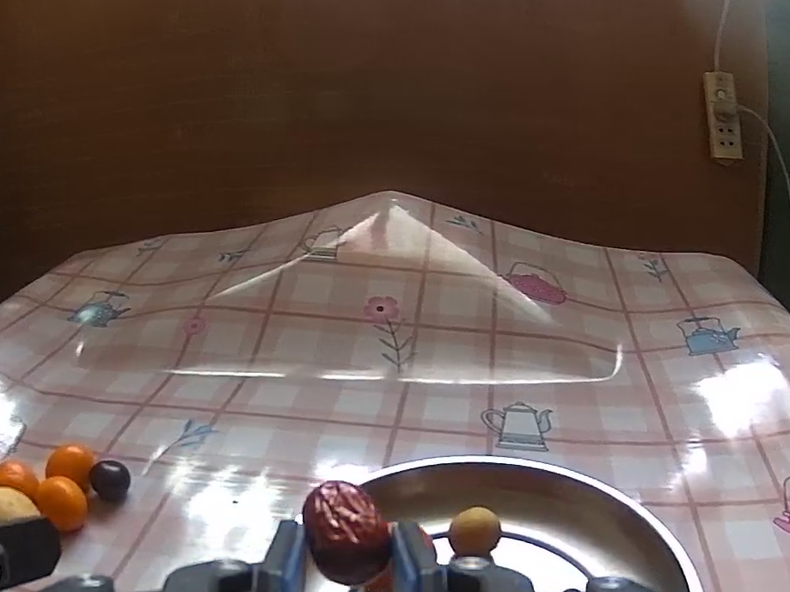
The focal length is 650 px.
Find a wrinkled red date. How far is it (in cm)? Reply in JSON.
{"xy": [345, 529], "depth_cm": 13.4}
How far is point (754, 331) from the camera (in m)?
0.447
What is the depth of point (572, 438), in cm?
38.5
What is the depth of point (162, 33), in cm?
90.2
